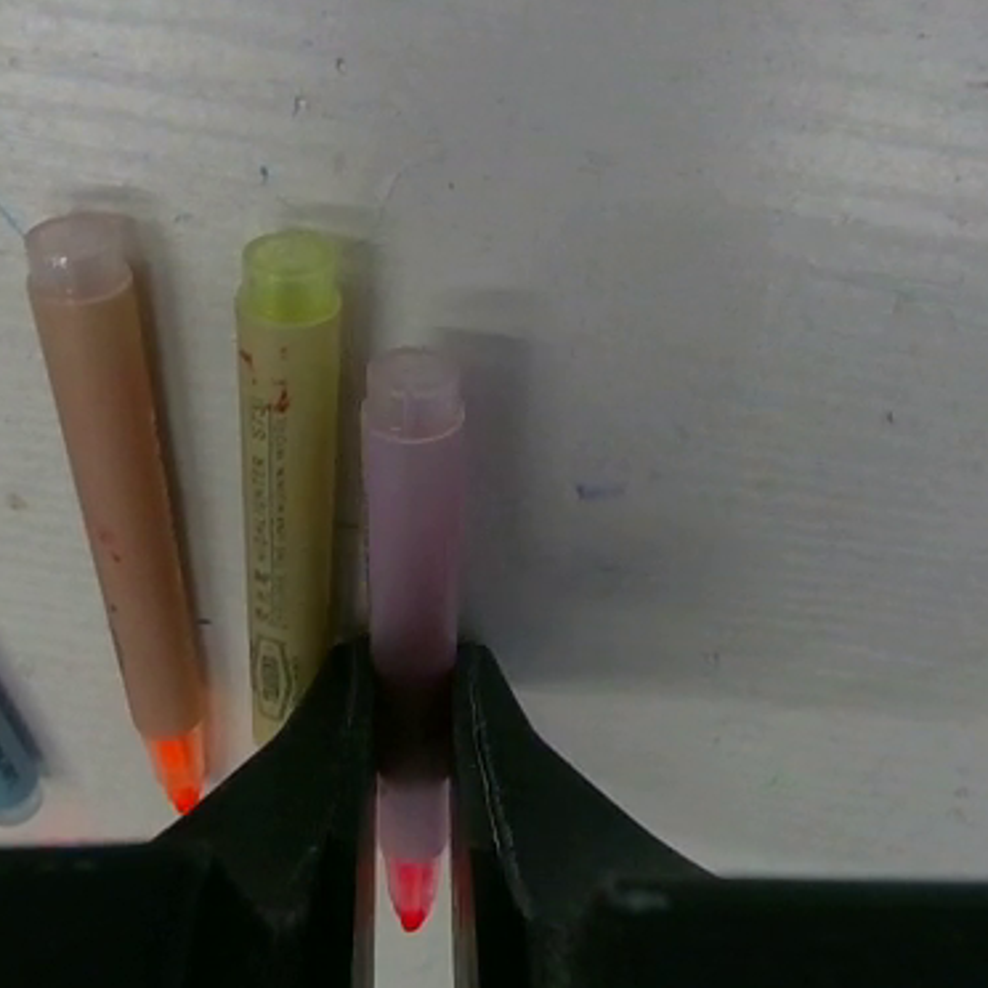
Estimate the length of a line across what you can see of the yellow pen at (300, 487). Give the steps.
Real size ≈ 1.1 cm
Edges: (245, 487), (333, 487)
Size in pixels = 333 − 245 = 88 px
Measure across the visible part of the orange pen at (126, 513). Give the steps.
Real size ≈ 1.1 cm
Edges: (86, 523), (168, 503)
Size in pixels = √((168 − 86)² + (523 − 503)²) = 84 px
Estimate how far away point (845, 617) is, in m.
0.133
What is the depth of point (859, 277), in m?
0.105
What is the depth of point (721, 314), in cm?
11.0
